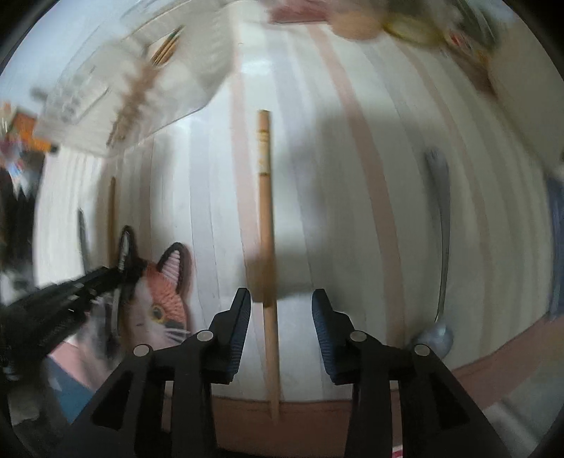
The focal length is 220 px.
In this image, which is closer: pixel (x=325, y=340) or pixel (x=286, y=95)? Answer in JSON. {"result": "pixel (x=325, y=340)"}
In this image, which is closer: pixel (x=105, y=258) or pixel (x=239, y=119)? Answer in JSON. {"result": "pixel (x=239, y=119)"}
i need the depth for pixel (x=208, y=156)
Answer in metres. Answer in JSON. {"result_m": 0.145}
